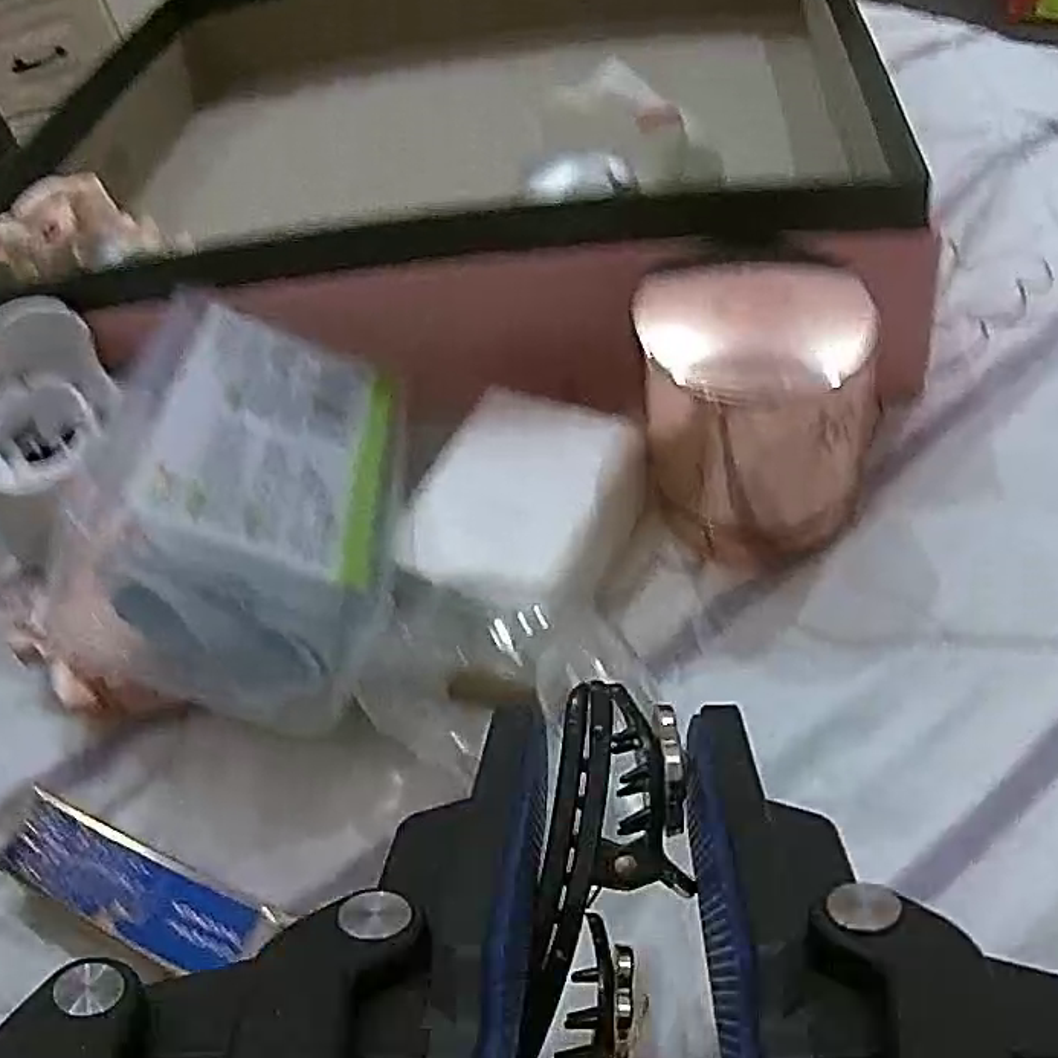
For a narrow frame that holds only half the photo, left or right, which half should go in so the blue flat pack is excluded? right
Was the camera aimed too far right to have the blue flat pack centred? yes
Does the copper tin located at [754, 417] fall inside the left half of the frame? no
